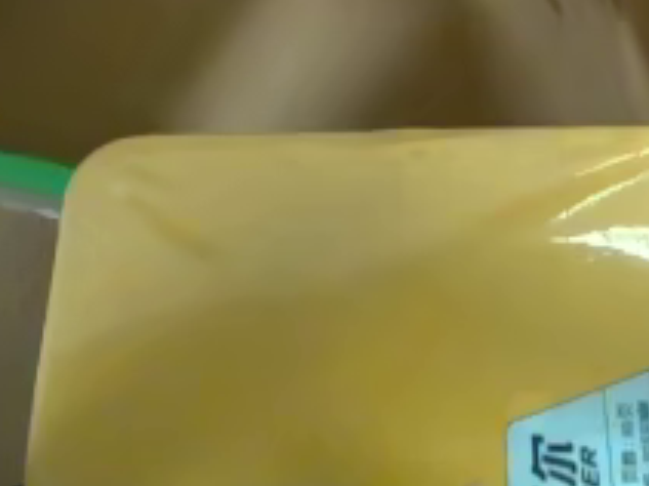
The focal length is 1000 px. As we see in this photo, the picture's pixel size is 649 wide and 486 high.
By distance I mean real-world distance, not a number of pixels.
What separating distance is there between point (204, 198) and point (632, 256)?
0.121 ft

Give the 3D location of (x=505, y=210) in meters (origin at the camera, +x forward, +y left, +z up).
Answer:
(0.084, -0.016, 0.003)

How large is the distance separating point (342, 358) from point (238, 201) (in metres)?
0.016

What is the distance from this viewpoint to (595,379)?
0.082m

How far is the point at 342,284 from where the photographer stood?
0.282 feet

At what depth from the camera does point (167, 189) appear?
8.8 centimetres

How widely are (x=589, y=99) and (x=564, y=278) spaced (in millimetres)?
106

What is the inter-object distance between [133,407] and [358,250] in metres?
0.023

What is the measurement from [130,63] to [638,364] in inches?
5.03

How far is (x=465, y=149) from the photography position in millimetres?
86

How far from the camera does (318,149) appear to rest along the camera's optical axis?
0.087 meters

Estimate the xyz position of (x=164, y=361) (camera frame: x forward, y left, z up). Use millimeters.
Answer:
(88, 13, -10)

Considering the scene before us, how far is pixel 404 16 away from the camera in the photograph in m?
0.183

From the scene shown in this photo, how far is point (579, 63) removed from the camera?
0.181 meters

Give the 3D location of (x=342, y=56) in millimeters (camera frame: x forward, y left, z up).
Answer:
(184, -4, 34)

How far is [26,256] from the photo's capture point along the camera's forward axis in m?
0.187

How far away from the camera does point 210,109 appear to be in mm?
186

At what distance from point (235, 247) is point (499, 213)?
0.074ft
